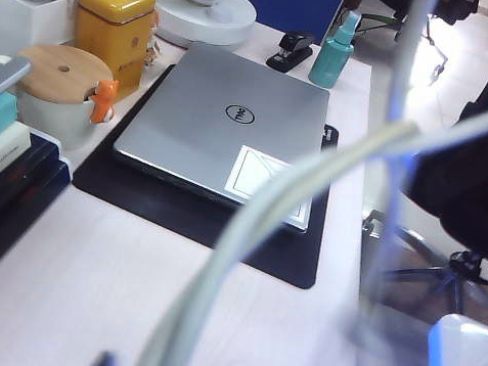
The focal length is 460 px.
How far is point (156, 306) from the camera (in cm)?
40.1
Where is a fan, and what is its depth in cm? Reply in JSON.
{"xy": [198, 8], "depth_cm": 76.5}
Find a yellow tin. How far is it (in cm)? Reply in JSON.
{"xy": [117, 6], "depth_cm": 50.8}
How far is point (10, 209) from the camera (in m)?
0.403
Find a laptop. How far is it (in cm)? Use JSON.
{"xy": [226, 122], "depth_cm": 58.9}
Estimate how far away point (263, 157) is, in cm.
55.3
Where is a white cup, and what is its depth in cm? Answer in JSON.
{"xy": [67, 122], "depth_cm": 47.7}
